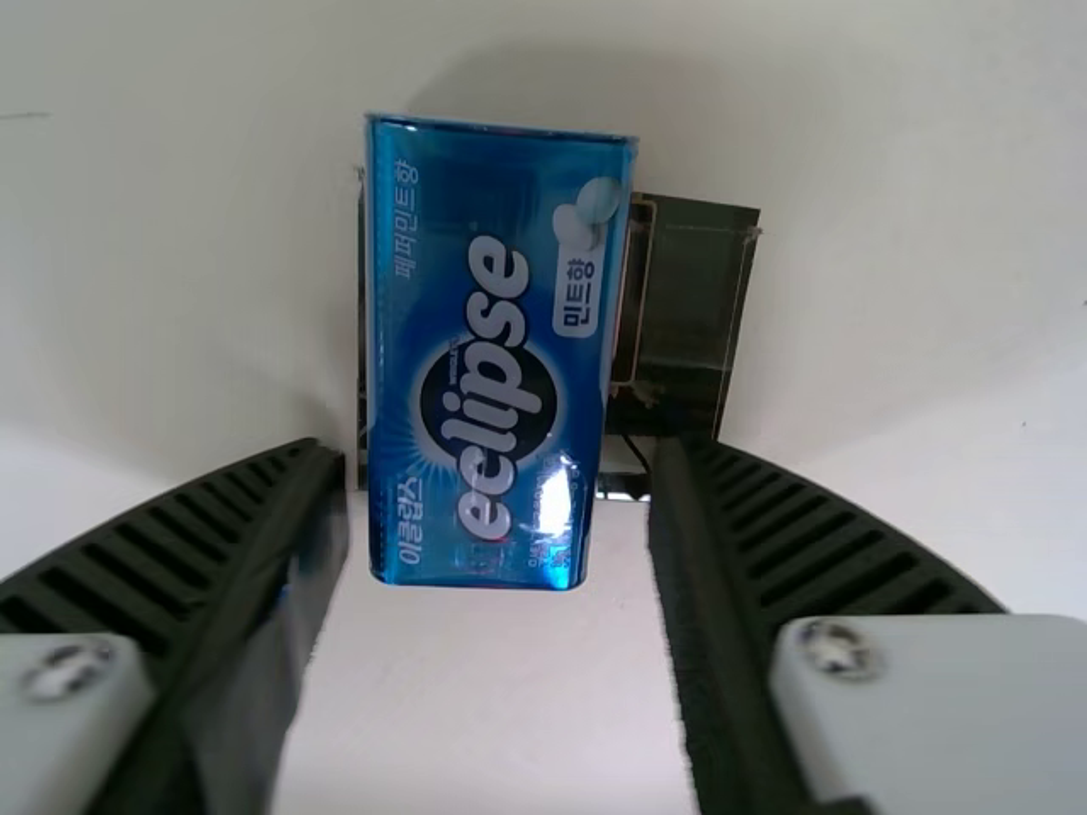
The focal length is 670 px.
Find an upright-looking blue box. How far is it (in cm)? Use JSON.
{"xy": [496, 224], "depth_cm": 9.4}
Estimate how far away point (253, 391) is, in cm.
12.1
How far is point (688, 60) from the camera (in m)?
0.109
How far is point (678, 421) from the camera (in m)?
0.130
